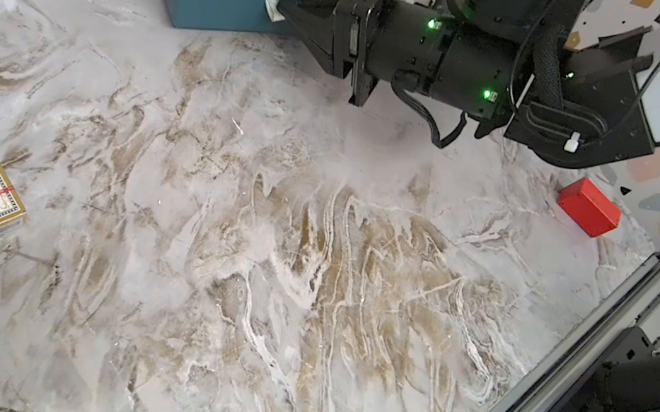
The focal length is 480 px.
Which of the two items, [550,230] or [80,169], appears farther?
[550,230]

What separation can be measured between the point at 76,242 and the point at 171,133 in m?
0.121

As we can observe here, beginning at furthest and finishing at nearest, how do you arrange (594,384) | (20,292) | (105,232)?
(594,384) > (105,232) > (20,292)

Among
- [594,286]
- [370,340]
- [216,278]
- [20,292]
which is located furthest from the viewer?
[594,286]

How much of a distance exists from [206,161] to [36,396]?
0.211 meters

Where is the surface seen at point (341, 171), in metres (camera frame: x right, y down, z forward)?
(0.006, -0.029, 0.467)

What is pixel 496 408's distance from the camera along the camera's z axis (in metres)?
0.448

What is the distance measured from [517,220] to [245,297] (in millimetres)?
349

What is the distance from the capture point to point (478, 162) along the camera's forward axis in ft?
1.936

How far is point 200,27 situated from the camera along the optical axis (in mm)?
440

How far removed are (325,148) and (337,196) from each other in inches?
1.90

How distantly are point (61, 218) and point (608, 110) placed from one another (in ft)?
1.203

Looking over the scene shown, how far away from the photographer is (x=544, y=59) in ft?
1.194

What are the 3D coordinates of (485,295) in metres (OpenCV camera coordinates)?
(0.142, 0.083, 0.502)

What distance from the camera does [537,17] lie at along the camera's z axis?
35.7 centimetres

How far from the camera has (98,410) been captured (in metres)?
0.263

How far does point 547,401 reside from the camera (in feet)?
1.587

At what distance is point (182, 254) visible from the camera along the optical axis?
339 mm

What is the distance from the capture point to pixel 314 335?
1.223 feet

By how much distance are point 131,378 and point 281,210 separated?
7.16 inches

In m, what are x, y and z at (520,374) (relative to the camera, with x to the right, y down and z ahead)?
(0.168, 0.148, 0.481)

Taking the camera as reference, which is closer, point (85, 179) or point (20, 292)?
point (20, 292)
